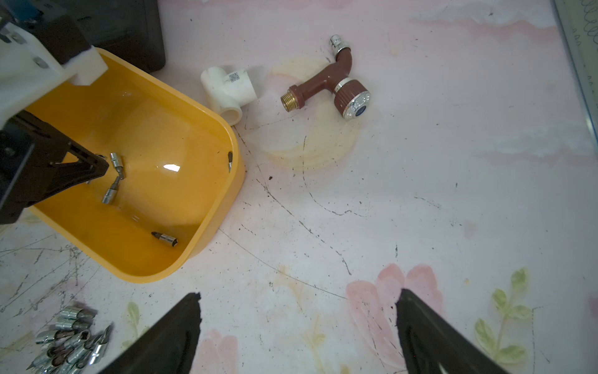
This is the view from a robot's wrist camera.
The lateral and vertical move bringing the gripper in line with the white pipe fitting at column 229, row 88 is 8.1 cm to the left and 7.0 cm up.
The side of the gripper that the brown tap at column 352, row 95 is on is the right.
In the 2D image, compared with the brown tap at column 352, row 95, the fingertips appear lower.
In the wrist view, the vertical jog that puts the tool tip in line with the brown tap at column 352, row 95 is 6.4 cm up.
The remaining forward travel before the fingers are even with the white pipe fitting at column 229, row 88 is 20.4 cm.
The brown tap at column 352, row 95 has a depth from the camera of 23.7 cm.
